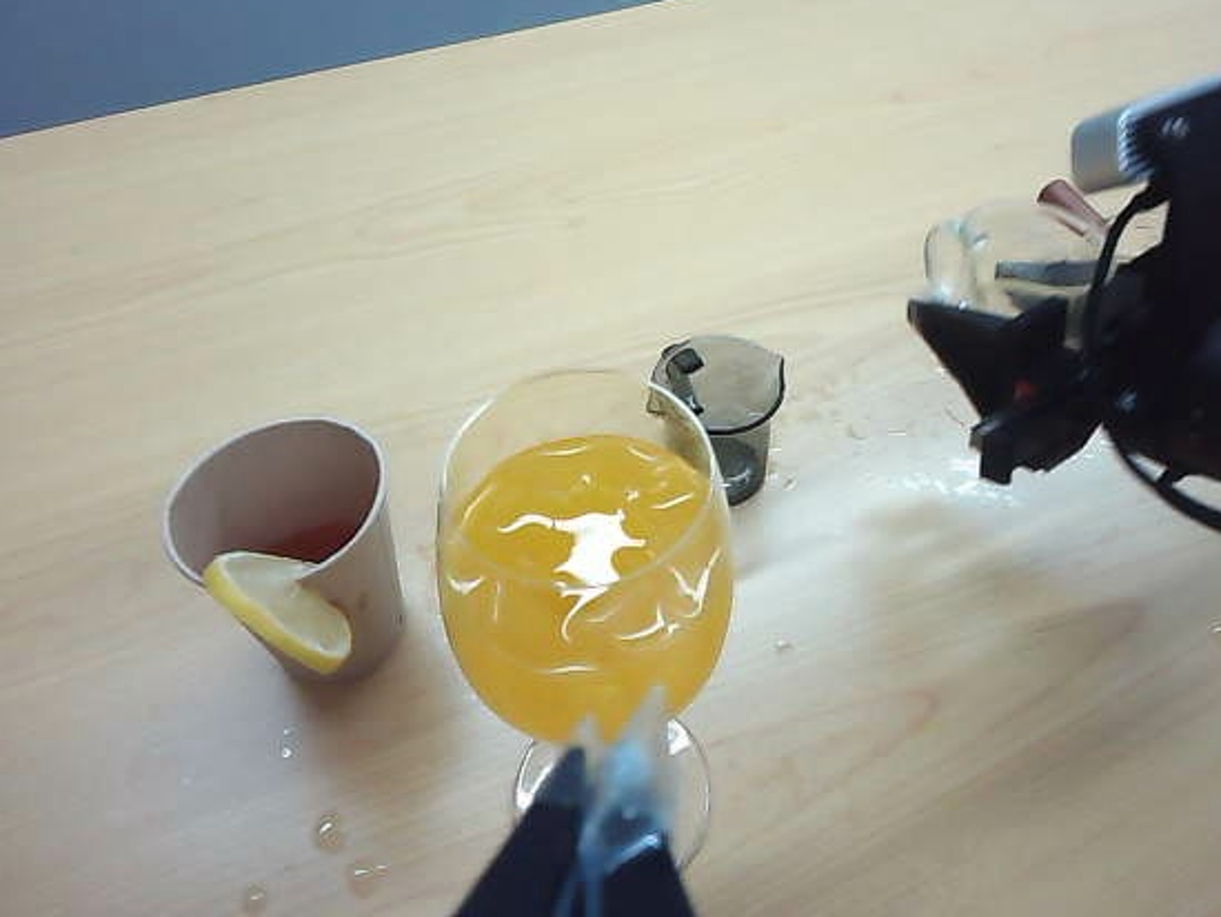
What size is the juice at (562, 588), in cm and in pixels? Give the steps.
Real span ≈ 7.1 cm
Edge pixels: (440, 598), (730, 576)
Apparent span = √((730 - 440)² + (598 - 576)²) = 291 px
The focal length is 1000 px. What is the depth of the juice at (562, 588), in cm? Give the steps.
Distance = focal length × real span / apparent span = 1000 × 7.1 / 291 = 24.4 cm
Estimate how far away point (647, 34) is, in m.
0.752
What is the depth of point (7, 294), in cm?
56.0
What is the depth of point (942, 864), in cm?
36.6
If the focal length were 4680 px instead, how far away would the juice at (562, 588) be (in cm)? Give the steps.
Distance = focal length × real span / apparent span = 4680 × 7.1 / 291 = 114.2 cm
